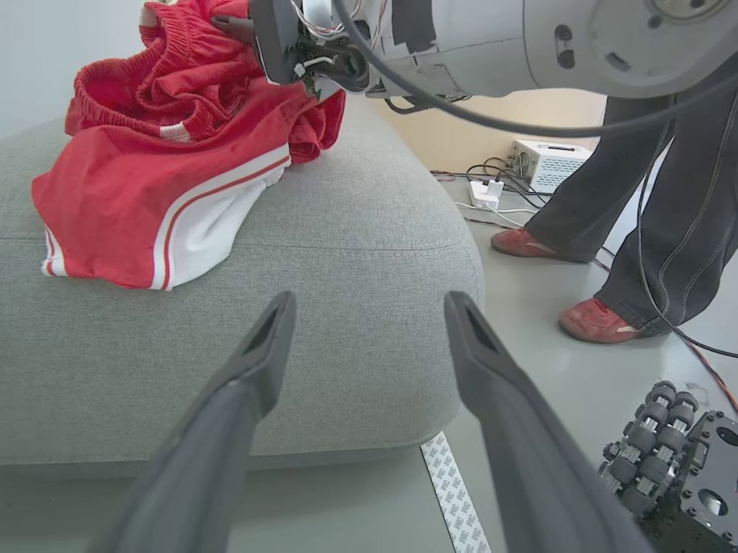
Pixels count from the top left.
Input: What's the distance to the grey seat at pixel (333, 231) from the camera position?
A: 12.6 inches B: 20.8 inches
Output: A
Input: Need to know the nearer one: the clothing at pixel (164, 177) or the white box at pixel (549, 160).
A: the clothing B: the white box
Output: A
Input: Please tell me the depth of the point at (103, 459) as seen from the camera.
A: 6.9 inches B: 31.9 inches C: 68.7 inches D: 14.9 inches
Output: D
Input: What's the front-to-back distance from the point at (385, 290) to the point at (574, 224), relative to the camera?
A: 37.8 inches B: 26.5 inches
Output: B
